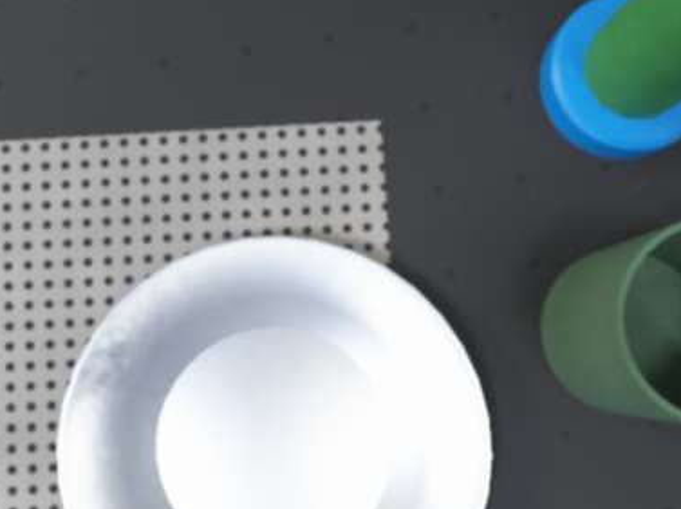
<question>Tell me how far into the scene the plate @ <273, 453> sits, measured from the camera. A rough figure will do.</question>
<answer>It's about 0.37 m away.</answer>
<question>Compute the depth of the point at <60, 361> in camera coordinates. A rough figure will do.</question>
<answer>The camera is 0.37 m from the point at <60, 361>.</answer>
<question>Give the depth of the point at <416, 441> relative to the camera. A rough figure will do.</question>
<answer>The depth is 0.37 m.</answer>
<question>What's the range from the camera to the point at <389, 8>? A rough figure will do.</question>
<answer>About 0.42 m.</answer>
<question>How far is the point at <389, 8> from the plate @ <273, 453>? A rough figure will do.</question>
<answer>I'd say 0.26 m.</answer>
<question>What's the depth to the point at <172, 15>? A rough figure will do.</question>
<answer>0.41 m from the camera.</answer>
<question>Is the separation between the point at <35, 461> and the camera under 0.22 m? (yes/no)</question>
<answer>no</answer>
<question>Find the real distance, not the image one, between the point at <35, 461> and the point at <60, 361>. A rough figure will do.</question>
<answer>About 0.06 m.</answer>
